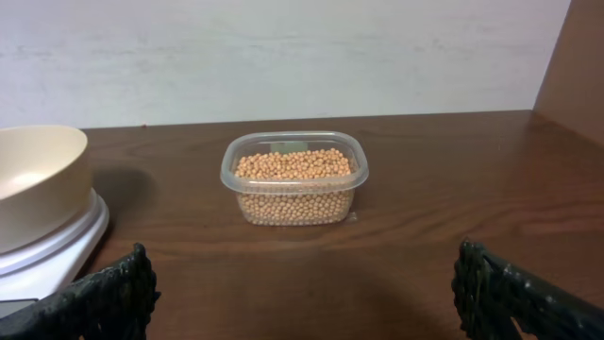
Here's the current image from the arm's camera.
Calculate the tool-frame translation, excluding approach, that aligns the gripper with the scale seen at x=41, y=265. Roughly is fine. left: 24 centimetres, down: 13 centimetres
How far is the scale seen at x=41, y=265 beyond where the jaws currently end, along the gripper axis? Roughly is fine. 14 centimetres
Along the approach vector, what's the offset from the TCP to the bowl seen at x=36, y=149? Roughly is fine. 25 centimetres
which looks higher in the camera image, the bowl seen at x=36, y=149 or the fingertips the bowl seen at x=36, y=149
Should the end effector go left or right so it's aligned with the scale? left
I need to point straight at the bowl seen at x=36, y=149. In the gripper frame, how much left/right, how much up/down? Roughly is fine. left: 30 centimetres, down: 5 centimetres
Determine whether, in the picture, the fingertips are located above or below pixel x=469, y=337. above
